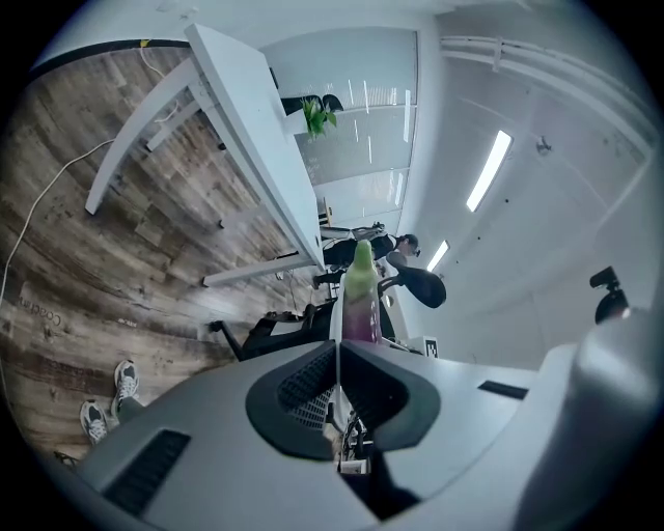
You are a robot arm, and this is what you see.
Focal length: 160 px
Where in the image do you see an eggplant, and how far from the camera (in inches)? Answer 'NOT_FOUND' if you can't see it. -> (360, 296), 4.9 inches
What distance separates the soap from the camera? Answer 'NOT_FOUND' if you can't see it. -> NOT_FOUND
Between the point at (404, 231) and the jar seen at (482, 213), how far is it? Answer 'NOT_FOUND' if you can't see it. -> NOT_FOUND
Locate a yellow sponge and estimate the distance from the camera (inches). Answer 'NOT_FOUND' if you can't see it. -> NOT_FOUND
